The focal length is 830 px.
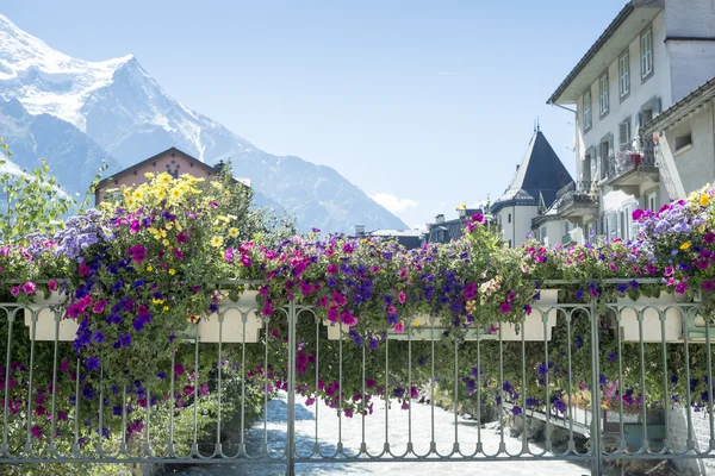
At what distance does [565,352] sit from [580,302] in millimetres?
408

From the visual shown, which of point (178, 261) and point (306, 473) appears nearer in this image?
point (178, 261)

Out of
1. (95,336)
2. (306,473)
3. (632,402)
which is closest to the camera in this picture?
(95,336)

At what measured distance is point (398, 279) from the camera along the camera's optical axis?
5.34 meters

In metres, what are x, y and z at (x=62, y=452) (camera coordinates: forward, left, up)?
(7.52, 2.67, -1.95)

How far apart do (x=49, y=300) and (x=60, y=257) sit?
0.97 feet

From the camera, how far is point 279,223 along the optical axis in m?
37.3

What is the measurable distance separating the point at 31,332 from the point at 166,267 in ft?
3.37

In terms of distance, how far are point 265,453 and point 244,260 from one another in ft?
4.17

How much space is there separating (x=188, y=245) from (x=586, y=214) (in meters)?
26.3

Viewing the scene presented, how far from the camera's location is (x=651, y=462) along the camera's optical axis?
19.1 metres

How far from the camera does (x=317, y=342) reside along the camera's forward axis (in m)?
5.38

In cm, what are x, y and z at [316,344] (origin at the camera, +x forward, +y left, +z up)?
(559, 28, -72)

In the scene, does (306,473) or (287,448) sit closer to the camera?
(287,448)

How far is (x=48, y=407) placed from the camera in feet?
18.2

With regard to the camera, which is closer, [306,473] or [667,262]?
[667,262]

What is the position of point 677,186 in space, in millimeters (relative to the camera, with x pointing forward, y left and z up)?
(20250, -7800, 1264)

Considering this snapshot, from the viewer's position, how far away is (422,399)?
3838cm

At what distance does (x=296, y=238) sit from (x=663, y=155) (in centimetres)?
1776

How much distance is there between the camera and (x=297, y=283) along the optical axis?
526cm

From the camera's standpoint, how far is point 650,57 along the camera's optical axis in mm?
22391

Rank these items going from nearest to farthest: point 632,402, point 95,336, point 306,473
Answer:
point 95,336 < point 632,402 < point 306,473

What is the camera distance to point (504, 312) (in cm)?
529
